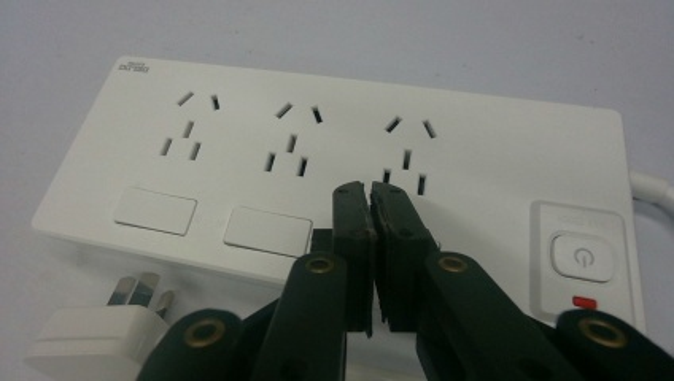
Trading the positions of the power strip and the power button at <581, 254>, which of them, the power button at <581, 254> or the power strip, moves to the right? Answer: The power strip
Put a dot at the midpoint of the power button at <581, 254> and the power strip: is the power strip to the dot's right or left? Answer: Left
